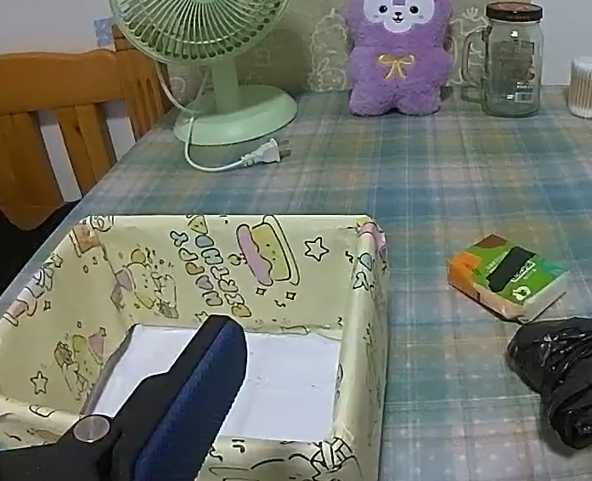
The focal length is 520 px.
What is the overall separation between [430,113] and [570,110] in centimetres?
18.9

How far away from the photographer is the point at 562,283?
329 mm

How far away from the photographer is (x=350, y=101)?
0.67 m

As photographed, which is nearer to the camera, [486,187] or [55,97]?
[486,187]

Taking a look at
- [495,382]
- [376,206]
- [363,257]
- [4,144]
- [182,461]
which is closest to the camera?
[182,461]

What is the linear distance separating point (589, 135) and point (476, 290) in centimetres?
33.2

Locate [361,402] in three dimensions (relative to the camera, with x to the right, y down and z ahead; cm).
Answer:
(2.3, 6.2, 19.4)

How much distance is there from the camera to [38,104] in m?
0.84

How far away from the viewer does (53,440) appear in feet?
0.67

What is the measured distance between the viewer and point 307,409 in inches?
11.67

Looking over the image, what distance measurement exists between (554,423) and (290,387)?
153 millimetres

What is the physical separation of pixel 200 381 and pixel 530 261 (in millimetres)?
302

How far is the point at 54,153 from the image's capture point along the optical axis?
91.2cm

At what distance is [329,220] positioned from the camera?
292mm

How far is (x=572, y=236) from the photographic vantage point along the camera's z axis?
391mm

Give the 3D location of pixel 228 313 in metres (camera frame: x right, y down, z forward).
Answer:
(-0.045, 0.047, 0.338)

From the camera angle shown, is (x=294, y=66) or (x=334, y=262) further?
(x=294, y=66)

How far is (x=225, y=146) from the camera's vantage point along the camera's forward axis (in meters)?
0.63

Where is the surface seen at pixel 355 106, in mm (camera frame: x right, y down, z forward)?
(74, -172, 657)

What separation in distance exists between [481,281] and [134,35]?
0.44 m

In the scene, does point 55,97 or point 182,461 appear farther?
point 55,97

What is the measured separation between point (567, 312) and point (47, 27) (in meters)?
0.87

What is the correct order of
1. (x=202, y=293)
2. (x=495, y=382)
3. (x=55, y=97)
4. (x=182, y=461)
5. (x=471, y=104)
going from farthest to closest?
(x=55, y=97)
(x=471, y=104)
(x=202, y=293)
(x=495, y=382)
(x=182, y=461)
